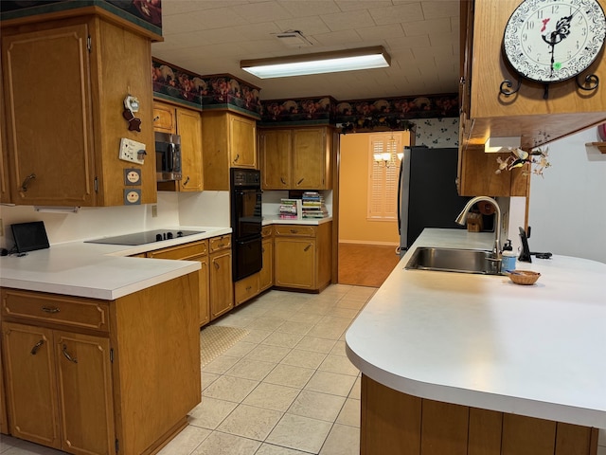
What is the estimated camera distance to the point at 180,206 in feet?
14.0

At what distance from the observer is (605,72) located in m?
0.94

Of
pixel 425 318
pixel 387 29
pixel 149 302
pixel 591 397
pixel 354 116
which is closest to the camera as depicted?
pixel 591 397

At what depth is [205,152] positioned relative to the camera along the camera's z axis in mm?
4113

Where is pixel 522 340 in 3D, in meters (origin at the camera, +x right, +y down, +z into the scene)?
(0.62, 0.32, 1.13)

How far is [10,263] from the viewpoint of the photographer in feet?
7.07

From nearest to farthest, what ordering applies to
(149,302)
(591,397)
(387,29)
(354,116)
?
(591,397), (149,302), (387,29), (354,116)

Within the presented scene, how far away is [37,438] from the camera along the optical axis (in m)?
1.97

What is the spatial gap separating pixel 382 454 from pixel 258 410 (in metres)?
1.38

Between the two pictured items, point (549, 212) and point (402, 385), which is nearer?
point (402, 385)

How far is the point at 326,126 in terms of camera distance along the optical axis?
4.89m

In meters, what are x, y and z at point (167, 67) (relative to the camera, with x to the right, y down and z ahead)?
(-1.21, -1.42, 3.56)

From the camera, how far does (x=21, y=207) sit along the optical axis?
254cm

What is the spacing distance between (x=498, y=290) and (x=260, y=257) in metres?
3.24

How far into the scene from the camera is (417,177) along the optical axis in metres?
4.00

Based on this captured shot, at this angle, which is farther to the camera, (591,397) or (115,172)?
(115,172)

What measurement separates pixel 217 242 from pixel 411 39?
241cm

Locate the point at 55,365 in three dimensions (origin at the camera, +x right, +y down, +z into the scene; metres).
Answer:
(-1.17, 0.65, 1.88)

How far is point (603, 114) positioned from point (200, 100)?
3.65 m

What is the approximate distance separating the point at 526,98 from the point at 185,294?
5.97ft

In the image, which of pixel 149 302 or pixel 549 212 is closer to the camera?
pixel 149 302

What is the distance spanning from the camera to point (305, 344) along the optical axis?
3.41 meters

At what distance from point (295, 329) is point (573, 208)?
2498 mm
